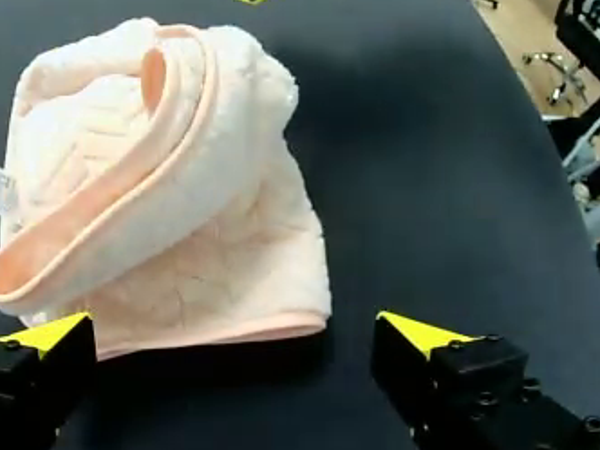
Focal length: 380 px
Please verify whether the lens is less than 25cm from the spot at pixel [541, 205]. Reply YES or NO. NO
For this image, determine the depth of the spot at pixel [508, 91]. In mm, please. 376
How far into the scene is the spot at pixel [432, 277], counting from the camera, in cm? 26.1
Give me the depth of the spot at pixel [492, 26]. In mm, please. 1922
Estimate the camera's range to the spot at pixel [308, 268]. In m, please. 0.198
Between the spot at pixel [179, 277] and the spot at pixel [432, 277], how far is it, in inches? 6.8
